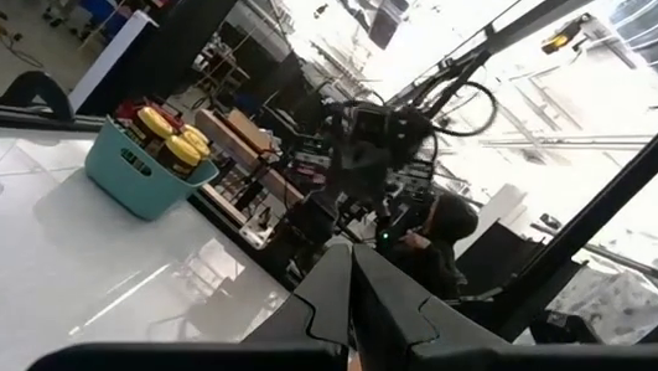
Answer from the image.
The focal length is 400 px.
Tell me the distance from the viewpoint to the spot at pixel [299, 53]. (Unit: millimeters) Approx. 4003 mm.
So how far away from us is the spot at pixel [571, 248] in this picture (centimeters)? Approx. 68.4 cm.
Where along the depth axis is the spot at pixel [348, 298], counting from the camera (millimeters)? Approx. 74 mm.
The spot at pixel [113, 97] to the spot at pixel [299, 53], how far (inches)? Approx. 71.7 in.
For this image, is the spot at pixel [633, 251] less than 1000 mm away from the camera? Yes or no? No.
